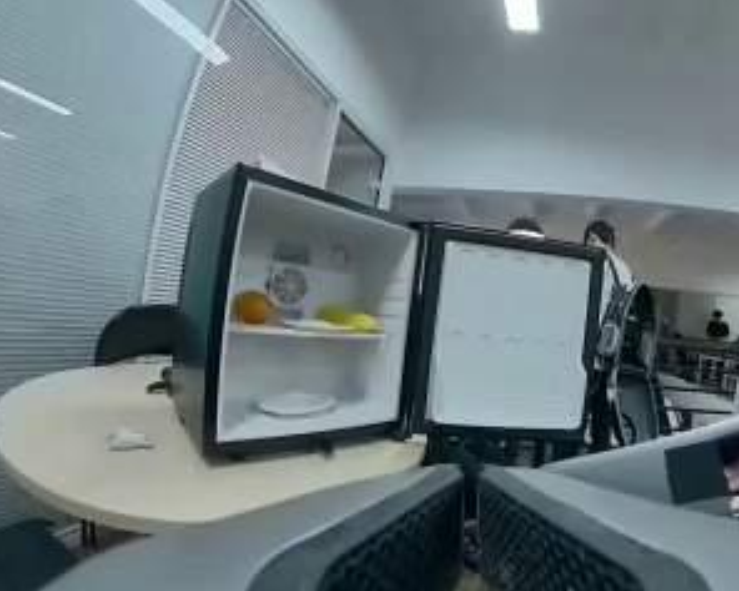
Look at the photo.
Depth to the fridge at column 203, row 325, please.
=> approx. 61.5 cm
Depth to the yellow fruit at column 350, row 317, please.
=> approx. 84.3 cm
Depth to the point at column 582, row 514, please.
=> approx. 6.9 cm
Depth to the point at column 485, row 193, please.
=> approx. 286.0 cm
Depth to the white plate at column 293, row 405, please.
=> approx. 75.3 cm
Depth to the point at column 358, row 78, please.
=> approx. 259.0 cm
